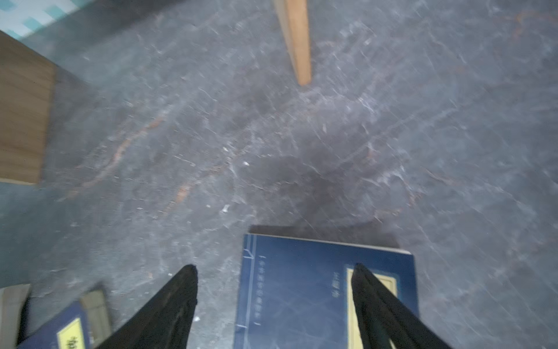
What distance separates the spot at <111, 55> from the camera (metres)? Leave out the unit.
0.299
What distance separates the spot at <146, 279> from the camera (metres)? Leave out the unit.
0.199
What distance separates the spot at <448, 173> from the camera (metres)? Leave out the unit.
0.159
What distance separates the spot at <159, 230> from the camera (metres)? Leave out the unit.
0.209
What distance separates the spot at <254, 125> from the camera (metres)? Leave out the unit.
0.212
What distance separates the spot at <267, 84> from the camera (metres)? Leave out the unit.
0.220
